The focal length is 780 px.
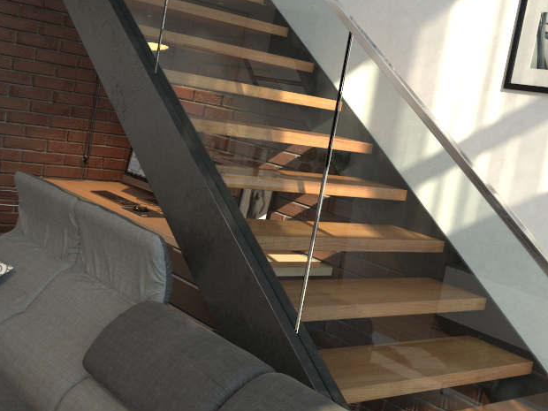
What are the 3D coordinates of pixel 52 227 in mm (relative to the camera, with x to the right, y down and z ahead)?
(-975, 97, 3417)

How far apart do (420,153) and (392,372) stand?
60 cm

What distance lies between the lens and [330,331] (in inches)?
92.2

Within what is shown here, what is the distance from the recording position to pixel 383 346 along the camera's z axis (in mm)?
2190

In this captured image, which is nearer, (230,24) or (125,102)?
(230,24)

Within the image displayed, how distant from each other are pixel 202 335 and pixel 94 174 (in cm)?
319

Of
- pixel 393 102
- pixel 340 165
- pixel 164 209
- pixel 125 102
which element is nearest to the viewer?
pixel 393 102

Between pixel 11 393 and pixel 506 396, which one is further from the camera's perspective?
pixel 11 393

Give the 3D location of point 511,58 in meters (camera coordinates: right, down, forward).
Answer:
(0.97, -0.60, 3.22)

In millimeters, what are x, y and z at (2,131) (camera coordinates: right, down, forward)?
(-1731, -472, 4905)

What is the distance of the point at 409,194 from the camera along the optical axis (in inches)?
84.4

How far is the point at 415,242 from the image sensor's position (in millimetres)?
2120

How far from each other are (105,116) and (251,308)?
3.16 metres

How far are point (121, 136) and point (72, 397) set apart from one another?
124 inches

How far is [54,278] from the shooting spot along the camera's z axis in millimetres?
3190

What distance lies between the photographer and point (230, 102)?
9.02ft

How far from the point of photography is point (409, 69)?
363 cm

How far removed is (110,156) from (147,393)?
3.35 meters

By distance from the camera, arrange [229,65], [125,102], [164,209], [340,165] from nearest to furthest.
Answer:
[340,165]
[229,65]
[164,209]
[125,102]

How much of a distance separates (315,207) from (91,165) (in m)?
3.28

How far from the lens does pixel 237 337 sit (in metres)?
2.59

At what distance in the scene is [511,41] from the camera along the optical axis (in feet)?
10.6

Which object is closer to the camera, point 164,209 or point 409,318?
point 409,318
